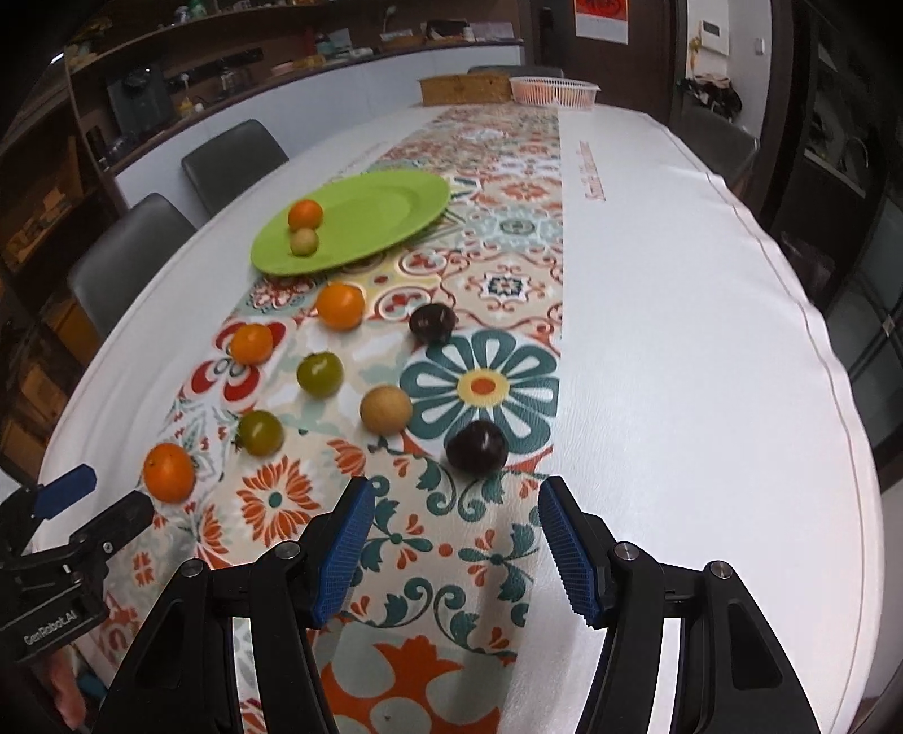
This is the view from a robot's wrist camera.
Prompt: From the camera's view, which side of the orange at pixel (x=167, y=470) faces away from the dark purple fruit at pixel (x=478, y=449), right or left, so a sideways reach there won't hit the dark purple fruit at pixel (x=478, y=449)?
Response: left

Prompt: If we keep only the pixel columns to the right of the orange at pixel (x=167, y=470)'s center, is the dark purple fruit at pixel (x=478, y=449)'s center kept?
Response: yes

